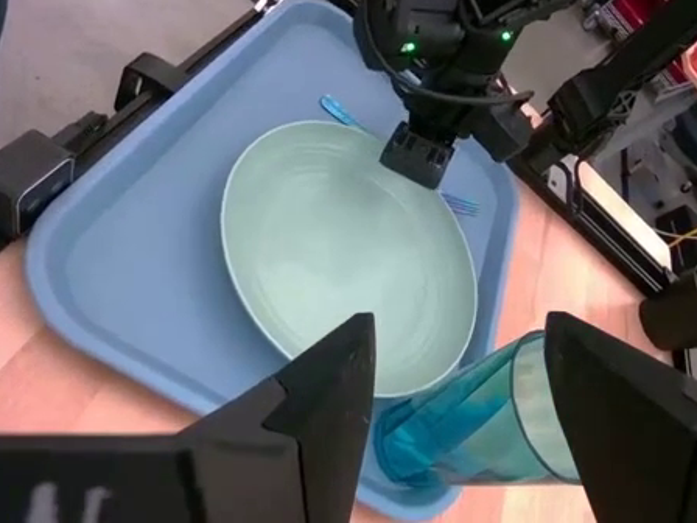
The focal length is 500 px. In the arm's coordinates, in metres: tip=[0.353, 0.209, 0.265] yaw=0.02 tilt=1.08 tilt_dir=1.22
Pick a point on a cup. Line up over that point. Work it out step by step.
Cup: pixel (475, 431)
Where the gripper would land: (169, 490)
Gap right in the picture ≈ 0.150 m
Gap up in the picture ≈ 0.035 m
Picture right, in the arm's axes = (cos(yaw), sin(yaw)) = (cos(0.02), sin(0.02)) = (1.000, 0.020)
Picture up, in the arm's axes = (-sin(yaw), cos(yaw)) = (-0.020, 1.000)
Move = gap right × picture right + gap up × picture up = 0.150 × (1.000, 0.020) + 0.035 × (-0.020, 1.000) = (0.149, 0.038) m
New position = tip + move = (0.353, 0.209) + (0.149, 0.038) = (0.502, 0.247) m
Length of the move = √(0.149² + 0.038²) = 0.154 m
Lined up already (within 0.02 m)? 0.154 ≥ 0.02, so no
